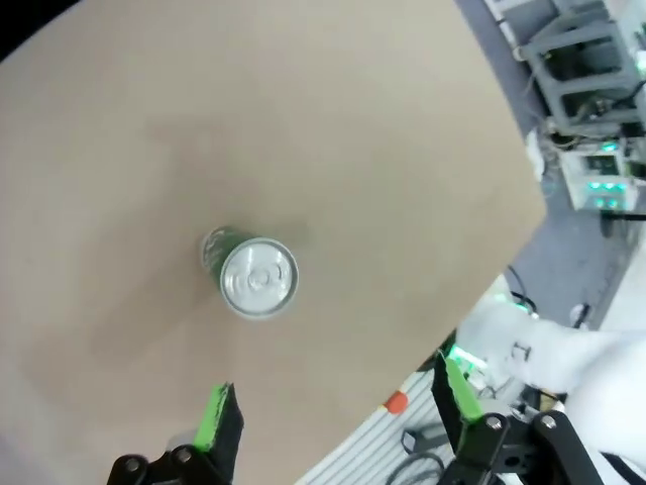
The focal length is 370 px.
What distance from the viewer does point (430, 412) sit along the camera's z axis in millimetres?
657

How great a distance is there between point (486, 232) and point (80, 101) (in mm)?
566

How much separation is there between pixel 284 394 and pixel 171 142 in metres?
0.31

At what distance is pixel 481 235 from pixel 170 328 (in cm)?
46.0

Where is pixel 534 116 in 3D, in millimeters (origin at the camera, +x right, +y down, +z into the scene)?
(1228, -751, 1706)

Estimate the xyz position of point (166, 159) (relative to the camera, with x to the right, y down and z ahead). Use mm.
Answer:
(-141, -86, 318)

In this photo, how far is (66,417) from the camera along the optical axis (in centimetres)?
28.5

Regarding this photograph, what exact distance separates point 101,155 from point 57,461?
329 millimetres

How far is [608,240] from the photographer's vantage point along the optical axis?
2.28m

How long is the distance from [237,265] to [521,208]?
21.73 inches

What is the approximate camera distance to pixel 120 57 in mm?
283

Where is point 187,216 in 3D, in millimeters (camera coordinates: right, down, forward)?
(-123, -32, 335)

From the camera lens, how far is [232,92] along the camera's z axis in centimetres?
34.4

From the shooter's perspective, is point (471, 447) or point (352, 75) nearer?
point (471, 447)

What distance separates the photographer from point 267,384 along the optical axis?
15.76 inches

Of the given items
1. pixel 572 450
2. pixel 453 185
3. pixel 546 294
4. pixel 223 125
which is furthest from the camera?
pixel 546 294

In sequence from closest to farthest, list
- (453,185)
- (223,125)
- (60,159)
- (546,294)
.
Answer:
(60,159), (223,125), (453,185), (546,294)

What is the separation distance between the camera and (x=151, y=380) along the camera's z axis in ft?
1.08

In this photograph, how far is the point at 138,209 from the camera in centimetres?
31.0

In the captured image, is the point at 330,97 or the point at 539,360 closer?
the point at 330,97

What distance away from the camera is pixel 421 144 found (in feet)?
1.49

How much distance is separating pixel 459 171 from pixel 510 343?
0.31 m

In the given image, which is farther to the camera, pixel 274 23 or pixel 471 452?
pixel 274 23
